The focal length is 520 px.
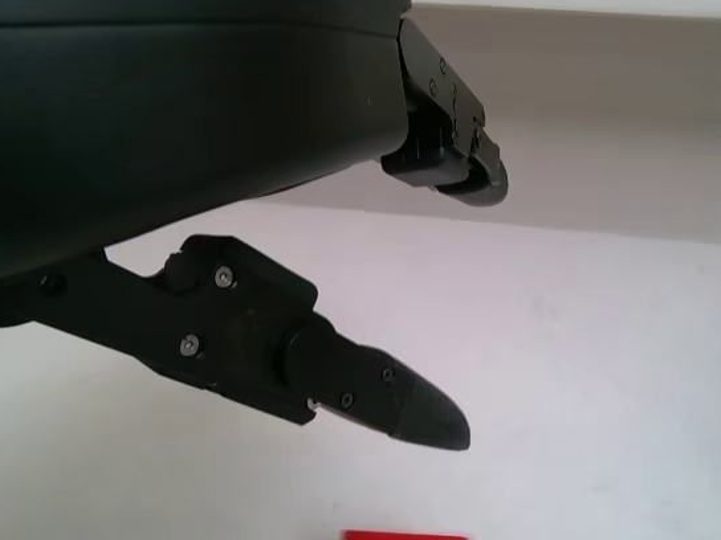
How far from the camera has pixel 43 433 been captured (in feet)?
0.946

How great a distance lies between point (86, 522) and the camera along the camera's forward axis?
0.789 feet

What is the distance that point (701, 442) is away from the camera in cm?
29.6

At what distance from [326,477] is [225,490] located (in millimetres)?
50

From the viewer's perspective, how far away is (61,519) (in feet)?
0.790

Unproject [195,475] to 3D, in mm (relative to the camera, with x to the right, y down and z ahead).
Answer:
(-84, 105, 267)

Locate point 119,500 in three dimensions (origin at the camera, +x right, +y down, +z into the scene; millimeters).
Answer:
(-116, 112, 252)

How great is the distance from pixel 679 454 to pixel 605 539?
82mm

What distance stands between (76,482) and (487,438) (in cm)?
21.6

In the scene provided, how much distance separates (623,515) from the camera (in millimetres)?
254

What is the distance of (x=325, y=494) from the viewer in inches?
10.21

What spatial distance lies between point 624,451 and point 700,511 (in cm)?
4.3

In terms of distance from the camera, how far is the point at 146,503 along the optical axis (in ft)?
0.824

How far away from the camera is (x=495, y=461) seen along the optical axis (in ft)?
0.921

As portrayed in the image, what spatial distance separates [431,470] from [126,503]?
151mm

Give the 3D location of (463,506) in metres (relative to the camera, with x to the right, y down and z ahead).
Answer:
(0.050, 0.116, 0.256)

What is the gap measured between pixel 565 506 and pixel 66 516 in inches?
9.38

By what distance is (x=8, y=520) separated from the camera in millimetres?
240
